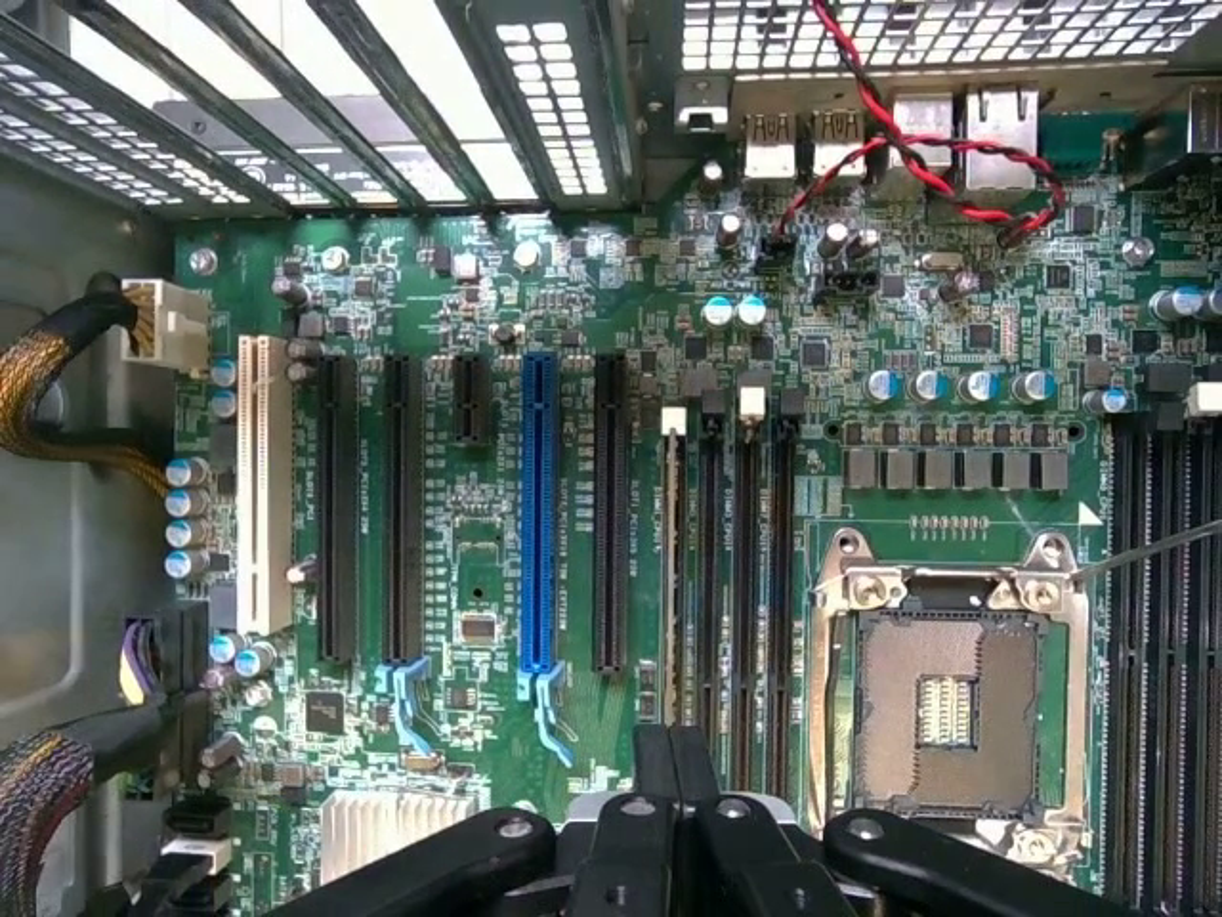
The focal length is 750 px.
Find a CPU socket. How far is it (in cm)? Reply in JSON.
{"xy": [949, 707], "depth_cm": 21.2}
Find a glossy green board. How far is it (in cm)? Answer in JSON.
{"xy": [764, 287], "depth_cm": 21.5}
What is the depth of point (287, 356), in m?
0.22
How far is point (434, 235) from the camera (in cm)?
22.4
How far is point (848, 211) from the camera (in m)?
0.21
